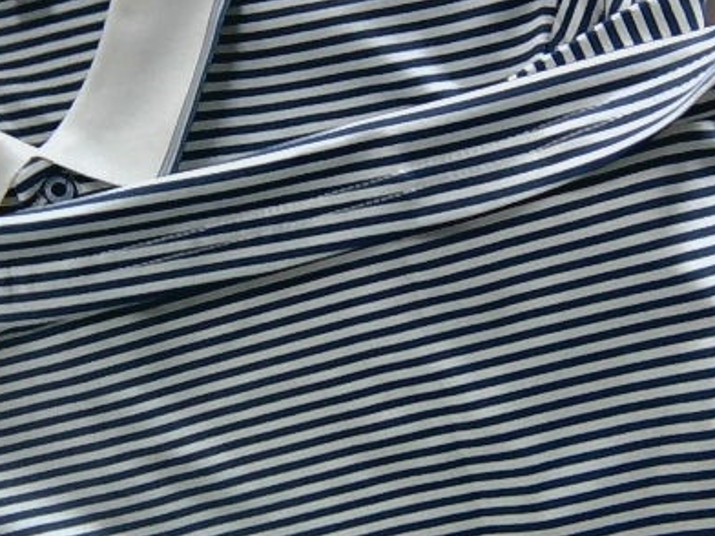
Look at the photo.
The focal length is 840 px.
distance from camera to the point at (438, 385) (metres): 0.285
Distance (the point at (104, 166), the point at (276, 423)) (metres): 0.108
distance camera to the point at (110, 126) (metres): 0.299
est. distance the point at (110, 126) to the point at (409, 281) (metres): 0.118
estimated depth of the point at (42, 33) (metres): 0.306
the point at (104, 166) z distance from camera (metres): 0.298
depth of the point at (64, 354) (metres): 0.302
